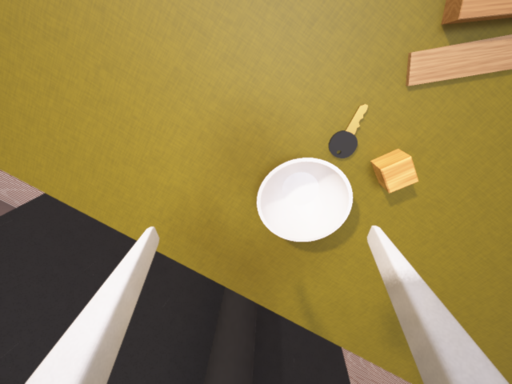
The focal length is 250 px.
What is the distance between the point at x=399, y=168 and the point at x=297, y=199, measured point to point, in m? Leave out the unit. 0.092
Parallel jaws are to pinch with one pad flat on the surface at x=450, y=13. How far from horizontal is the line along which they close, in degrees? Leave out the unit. 0
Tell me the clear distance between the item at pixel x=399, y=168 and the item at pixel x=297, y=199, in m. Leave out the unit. 0.030
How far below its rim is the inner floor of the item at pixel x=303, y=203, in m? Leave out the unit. 0.029
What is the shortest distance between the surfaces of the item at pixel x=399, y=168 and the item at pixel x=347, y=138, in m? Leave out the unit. 0.019
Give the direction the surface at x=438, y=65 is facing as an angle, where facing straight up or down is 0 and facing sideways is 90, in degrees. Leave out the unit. 0
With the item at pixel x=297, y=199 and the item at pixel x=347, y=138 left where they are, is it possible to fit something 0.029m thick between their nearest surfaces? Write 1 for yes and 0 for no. 0
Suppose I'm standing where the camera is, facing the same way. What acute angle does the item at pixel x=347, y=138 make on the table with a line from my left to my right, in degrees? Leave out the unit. 77
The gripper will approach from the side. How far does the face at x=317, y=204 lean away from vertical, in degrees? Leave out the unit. 41
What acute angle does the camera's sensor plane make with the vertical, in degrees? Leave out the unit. 64
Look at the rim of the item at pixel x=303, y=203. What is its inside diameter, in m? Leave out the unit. 0.076
